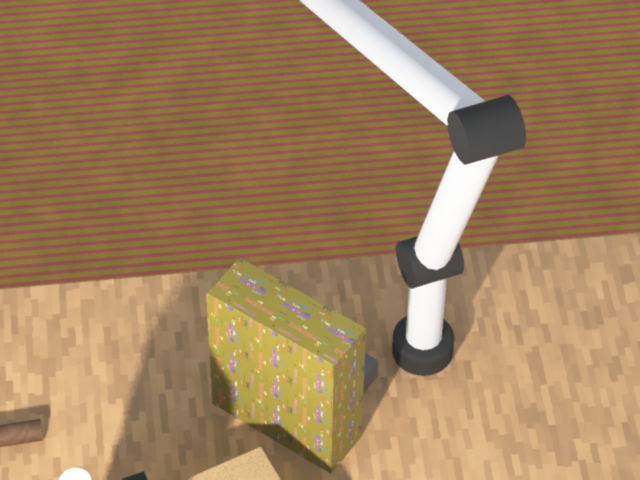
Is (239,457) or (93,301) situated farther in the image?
(93,301)

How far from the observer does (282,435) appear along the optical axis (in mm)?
2445

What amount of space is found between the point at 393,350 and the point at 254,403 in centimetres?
18.9

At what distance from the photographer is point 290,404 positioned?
2.38 metres

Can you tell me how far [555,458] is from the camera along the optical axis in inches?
96.61

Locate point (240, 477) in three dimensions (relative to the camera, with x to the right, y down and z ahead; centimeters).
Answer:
(-8.5, 25.5, 235.0)

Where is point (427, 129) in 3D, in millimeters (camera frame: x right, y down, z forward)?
(191, -196, 3887)

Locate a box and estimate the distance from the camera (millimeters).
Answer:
(286, 364), 2330 millimeters

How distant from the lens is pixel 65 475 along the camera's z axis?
2070mm

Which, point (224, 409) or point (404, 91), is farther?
point (404, 91)

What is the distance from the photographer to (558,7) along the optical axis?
407.6 centimetres

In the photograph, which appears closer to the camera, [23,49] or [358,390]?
[358,390]

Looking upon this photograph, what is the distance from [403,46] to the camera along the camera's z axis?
7.303ft

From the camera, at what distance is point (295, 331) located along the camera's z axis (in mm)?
2300

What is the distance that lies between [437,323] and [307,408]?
0.20 meters

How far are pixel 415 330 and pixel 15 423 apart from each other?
0.46 m

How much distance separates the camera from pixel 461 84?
214.1cm

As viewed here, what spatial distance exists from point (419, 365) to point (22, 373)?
45.7 centimetres
